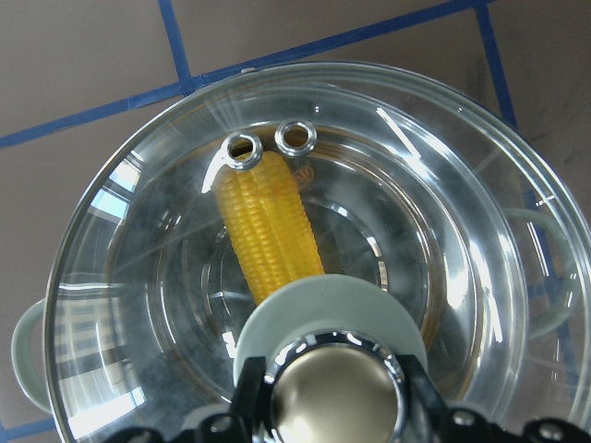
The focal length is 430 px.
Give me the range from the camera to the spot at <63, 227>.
Estimated at 351 mm.
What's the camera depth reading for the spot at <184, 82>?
I'd estimate 344 mm.
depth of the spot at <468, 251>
About 238 mm from the camera.
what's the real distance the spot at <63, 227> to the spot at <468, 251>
My estimate is 311 mm.
